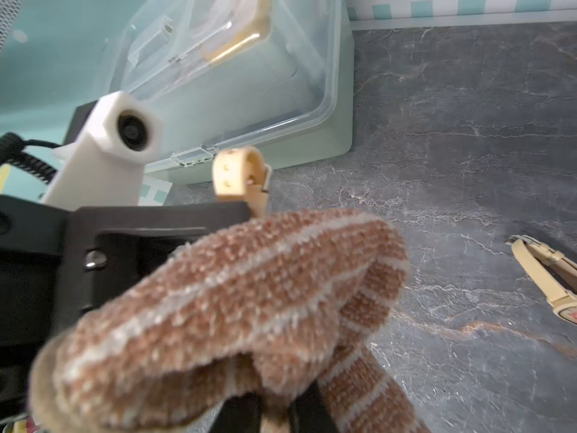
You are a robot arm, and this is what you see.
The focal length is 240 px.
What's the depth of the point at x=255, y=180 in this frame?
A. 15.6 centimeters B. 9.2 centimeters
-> B
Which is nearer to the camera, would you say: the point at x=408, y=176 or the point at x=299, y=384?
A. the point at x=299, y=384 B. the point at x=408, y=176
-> A
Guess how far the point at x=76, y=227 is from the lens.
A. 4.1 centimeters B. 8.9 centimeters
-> B
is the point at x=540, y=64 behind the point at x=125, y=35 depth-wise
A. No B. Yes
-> A
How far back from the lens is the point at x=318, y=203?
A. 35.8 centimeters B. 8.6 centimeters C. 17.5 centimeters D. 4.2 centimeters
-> A
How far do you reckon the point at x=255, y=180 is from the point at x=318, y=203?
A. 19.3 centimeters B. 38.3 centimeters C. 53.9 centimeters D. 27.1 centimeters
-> D
